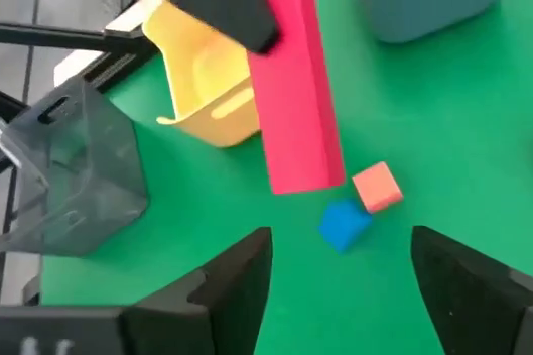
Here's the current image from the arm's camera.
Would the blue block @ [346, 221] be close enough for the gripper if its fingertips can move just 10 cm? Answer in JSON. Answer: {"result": false}
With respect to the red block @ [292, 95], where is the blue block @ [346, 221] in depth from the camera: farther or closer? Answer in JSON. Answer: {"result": "farther"}
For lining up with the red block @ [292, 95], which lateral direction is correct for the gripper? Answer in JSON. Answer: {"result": "left"}
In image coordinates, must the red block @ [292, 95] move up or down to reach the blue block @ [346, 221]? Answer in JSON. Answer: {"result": "down"}
